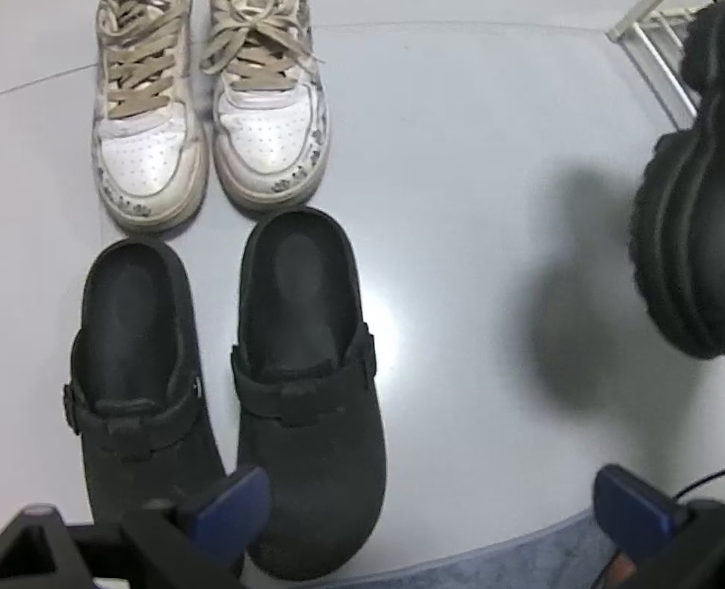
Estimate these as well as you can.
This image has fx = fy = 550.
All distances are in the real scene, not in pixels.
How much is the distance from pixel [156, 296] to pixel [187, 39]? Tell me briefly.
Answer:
I'd say 8.9 inches.
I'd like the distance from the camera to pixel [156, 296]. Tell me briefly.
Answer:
About 16.7 inches from the camera.
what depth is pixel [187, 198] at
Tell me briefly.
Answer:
17.5 inches or so.
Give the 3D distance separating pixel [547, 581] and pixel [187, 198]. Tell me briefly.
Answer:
They're about 18.5 inches apart.
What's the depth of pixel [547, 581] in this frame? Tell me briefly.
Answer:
Pixel [547, 581] sits about 17.2 inches away.
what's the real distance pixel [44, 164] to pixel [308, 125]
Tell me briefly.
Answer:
Best guess: 10.6 inches.
